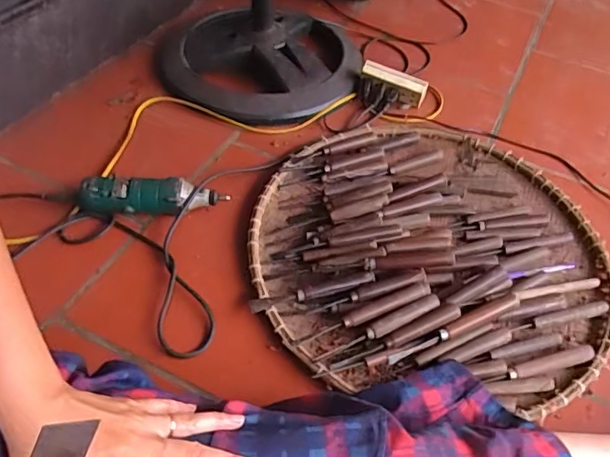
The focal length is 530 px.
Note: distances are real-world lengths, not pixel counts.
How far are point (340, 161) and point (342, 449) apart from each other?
1.692ft

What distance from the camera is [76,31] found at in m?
0.949

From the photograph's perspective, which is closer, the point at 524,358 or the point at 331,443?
the point at 331,443

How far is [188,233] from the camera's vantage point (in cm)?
78.7

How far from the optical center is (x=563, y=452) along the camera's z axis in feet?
1.671

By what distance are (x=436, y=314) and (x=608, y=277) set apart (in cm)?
28.5

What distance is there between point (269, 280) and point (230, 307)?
64 mm

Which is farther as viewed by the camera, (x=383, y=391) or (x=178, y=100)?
(x=178, y=100)

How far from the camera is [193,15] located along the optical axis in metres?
1.166

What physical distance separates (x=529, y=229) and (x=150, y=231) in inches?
22.56

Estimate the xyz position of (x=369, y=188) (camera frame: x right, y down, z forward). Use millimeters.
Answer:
(99, -61, 808)

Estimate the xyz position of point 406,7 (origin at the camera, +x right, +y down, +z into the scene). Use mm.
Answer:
(249, -541, 1284)

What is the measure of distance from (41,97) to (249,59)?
0.366m

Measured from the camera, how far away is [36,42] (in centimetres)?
89.8

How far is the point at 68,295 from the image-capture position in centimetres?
71.8

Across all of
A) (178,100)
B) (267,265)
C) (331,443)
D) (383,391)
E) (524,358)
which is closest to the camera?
(331,443)

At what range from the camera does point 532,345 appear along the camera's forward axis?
0.671 m

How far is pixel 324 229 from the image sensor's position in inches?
30.30

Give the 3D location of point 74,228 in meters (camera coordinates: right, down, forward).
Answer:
(-0.329, -0.001, 0.775)

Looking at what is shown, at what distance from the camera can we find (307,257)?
0.744 m

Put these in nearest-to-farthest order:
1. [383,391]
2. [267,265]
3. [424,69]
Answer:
[383,391] < [267,265] < [424,69]

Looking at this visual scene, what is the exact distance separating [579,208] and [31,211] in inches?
32.89

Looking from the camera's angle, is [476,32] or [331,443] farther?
[476,32]
